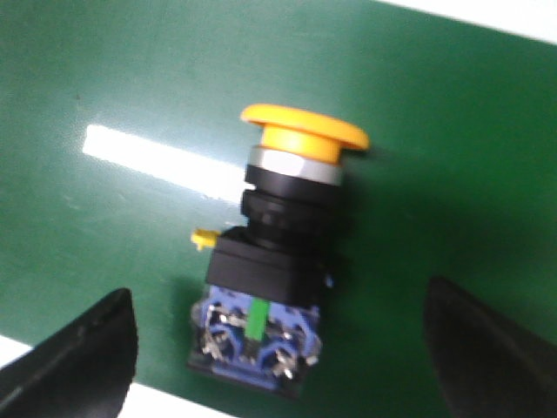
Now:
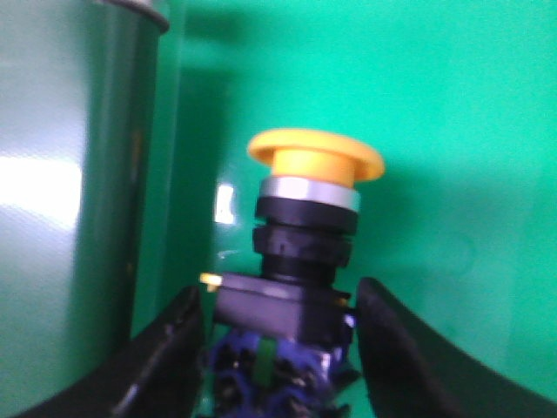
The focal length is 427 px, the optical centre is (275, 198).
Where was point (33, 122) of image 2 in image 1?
out of view
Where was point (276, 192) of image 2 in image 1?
moved
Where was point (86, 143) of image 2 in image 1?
out of view
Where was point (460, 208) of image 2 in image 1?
out of view
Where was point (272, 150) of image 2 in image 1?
moved
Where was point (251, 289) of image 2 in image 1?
moved
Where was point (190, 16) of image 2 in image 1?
out of view
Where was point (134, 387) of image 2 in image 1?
on the gripper
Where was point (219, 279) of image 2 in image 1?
moved
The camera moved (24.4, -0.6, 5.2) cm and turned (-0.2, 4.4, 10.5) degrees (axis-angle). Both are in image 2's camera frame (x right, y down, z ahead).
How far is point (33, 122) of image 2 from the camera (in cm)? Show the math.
Match in image 1: out of view, so can't triangulate
Depth by eye ≈ 9.3 cm
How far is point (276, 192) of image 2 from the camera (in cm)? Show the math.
Match in image 1: it moved, so can't triangulate
Depth by eye ≈ 10.5 cm
